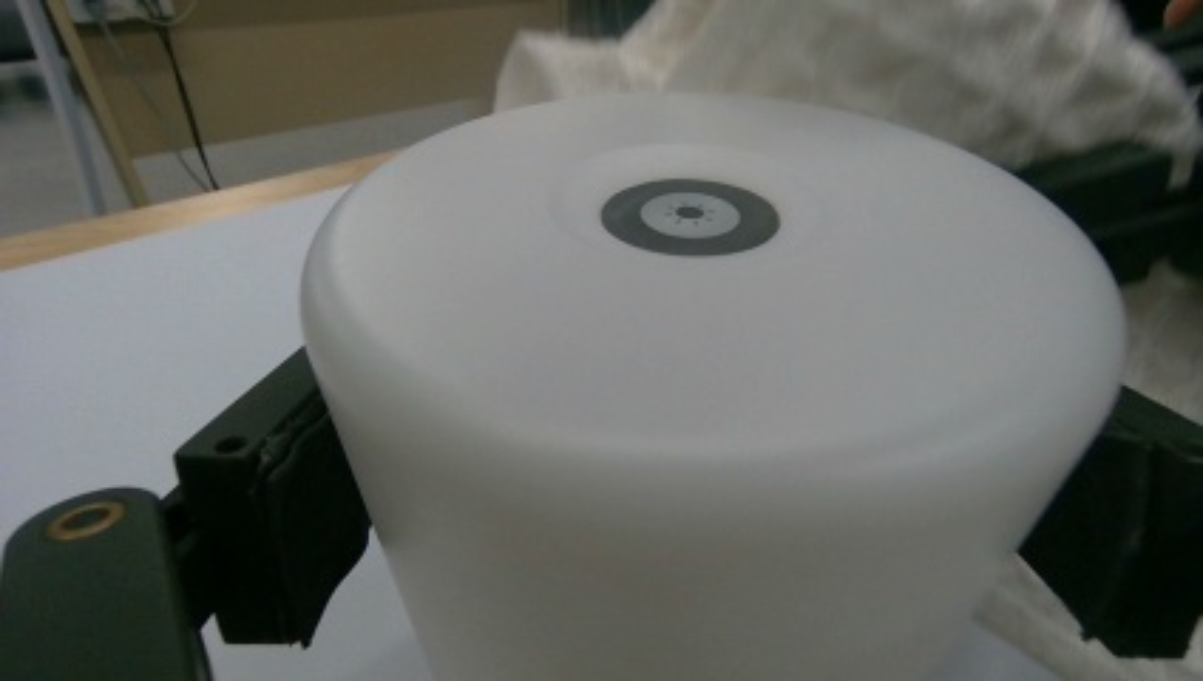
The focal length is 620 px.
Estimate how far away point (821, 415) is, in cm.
4.9
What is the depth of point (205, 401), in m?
0.238
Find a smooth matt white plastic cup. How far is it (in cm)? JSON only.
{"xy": [710, 412], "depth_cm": 4.9}
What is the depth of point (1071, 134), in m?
0.099
